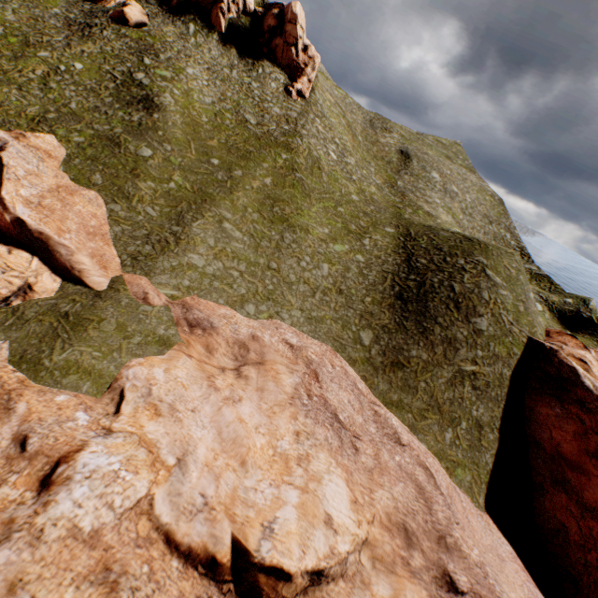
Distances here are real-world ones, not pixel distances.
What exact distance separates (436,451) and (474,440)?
396 centimetres

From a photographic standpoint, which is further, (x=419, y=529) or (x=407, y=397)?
(x=407, y=397)

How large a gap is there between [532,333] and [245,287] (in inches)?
1089

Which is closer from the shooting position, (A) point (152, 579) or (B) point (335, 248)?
(A) point (152, 579)

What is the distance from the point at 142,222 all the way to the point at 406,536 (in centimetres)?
2772

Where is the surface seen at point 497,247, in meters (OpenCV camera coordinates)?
(21.13, -5.52, 31.81)

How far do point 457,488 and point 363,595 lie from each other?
11.3 metres

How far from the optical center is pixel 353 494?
16281mm

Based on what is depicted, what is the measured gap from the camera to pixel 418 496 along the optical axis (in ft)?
58.3

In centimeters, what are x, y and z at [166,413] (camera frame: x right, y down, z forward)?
(-702, 607, 1587)

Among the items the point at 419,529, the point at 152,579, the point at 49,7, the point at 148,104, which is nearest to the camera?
the point at 152,579

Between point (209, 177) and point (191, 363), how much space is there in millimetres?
19706

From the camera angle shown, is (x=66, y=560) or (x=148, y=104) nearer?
(x=66, y=560)

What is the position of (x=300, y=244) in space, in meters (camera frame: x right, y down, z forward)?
(0.14, -5.32, 29.08)

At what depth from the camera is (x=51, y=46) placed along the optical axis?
32.6 m

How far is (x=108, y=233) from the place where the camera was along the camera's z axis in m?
22.6

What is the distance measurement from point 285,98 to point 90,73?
77.6 feet

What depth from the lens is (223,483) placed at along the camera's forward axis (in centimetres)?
1431

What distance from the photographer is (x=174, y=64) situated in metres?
36.4

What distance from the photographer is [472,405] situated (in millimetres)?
24828

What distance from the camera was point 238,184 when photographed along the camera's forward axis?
3048 cm

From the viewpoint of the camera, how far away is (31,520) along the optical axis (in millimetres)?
10555

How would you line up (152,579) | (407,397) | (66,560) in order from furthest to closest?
(407,397), (152,579), (66,560)
